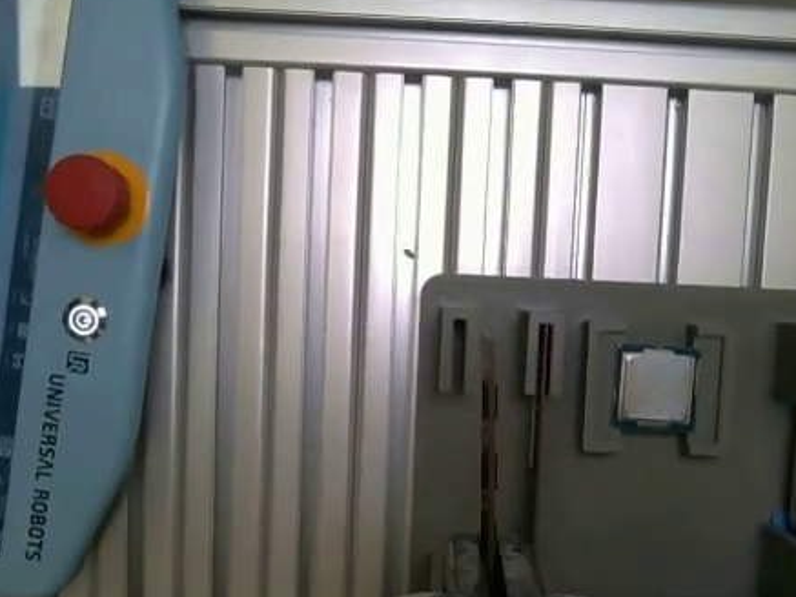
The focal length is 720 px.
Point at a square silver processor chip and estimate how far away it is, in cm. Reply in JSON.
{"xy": [658, 377], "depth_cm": 31.3}
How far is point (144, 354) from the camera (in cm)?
29.8
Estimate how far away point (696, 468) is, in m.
0.327
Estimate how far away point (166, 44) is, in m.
0.285
